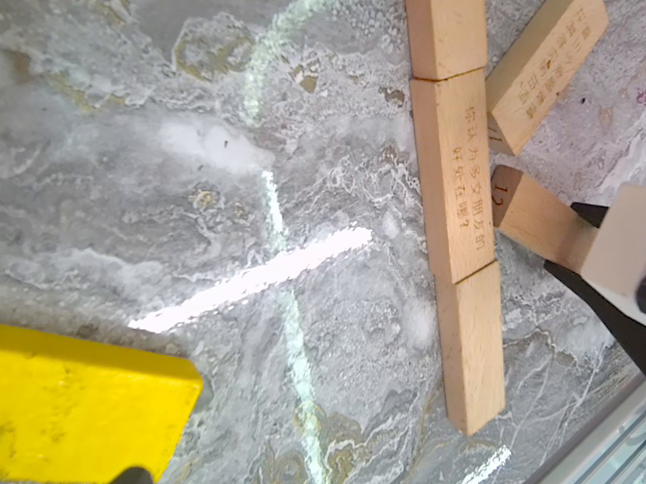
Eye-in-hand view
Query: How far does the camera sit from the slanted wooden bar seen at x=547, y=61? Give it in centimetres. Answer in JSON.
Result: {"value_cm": 19.2}
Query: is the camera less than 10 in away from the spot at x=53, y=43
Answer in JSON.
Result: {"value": true}
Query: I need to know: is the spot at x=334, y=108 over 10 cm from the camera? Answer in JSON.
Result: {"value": true}
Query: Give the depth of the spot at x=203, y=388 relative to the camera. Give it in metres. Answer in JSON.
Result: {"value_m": 0.177}
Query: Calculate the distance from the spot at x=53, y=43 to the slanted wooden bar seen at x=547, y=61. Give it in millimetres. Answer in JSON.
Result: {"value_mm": 165}
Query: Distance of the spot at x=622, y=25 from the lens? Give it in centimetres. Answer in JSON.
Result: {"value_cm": 23.0}
